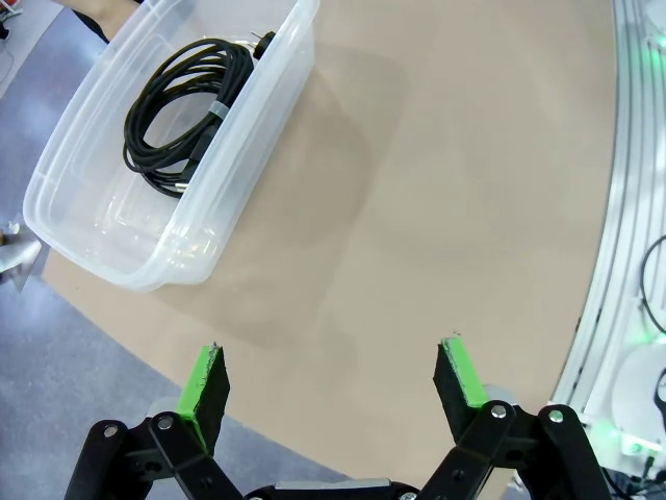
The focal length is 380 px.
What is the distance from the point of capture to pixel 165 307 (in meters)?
0.363

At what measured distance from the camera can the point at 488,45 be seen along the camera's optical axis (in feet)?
1.232

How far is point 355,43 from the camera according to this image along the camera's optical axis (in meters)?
0.398

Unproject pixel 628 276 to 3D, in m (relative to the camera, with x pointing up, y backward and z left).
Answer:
(-0.029, -0.429, -0.430)

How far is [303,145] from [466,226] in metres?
0.182

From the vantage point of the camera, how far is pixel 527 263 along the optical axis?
1.050 ft

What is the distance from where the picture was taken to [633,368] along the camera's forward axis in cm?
38.1

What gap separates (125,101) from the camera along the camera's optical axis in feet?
1.195

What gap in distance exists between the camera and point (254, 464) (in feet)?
3.808

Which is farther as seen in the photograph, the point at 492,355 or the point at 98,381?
the point at 98,381

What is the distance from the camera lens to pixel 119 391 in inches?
51.49

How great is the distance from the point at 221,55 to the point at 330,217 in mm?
214

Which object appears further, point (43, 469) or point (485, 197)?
point (43, 469)

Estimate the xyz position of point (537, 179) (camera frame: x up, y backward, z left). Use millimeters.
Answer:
(77, -335, -206)

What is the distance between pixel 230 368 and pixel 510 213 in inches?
12.02

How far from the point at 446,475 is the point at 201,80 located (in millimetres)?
437

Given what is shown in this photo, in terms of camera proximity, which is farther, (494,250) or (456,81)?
(456,81)

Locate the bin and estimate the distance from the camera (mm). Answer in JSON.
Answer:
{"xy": [246, 189], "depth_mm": 352}
